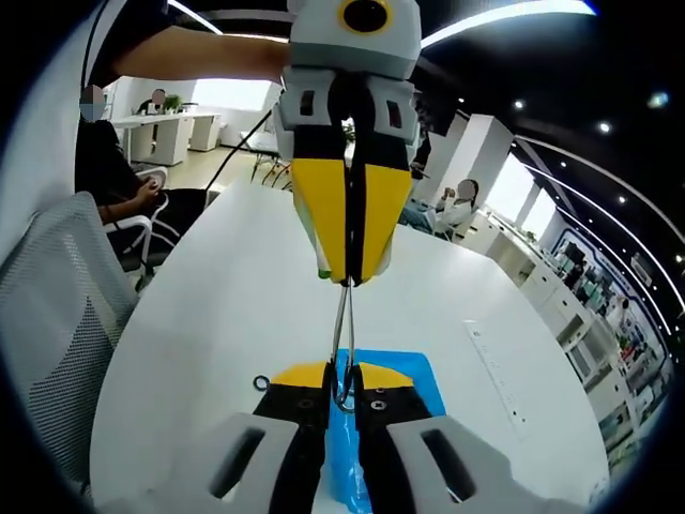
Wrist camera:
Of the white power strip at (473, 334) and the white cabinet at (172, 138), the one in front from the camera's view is the white power strip.
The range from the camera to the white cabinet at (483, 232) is 272.7 centimetres.
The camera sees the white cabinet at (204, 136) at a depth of 282.9 centimetres.
